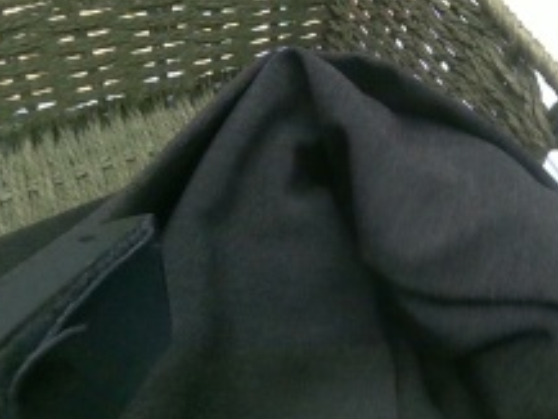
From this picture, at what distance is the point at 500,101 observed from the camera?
0.172 metres

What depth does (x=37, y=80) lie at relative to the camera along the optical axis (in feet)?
0.825

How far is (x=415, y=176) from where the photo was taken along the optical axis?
0.431 feet

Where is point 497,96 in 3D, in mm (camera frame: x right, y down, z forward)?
(71, -37, 173)

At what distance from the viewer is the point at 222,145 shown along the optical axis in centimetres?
14.6

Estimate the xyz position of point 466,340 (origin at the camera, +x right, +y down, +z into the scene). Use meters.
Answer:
(0.042, 0.029, 0.120)

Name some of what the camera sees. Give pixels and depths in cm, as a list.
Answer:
- basket wall (32, 80): 25.1 cm
- garment (353, 168): 13.7 cm

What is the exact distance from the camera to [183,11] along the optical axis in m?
0.249

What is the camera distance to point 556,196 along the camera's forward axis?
13.6 centimetres

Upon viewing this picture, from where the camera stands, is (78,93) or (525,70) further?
(78,93)

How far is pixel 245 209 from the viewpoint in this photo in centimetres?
15.3

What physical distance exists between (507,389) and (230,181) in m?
0.084

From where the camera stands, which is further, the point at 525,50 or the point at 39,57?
the point at 39,57

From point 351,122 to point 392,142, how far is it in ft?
0.037

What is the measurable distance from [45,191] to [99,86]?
5.1 cm

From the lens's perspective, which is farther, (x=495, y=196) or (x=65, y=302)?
(x=495, y=196)

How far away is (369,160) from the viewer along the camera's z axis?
0.437ft

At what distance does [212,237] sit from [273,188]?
0.020 metres
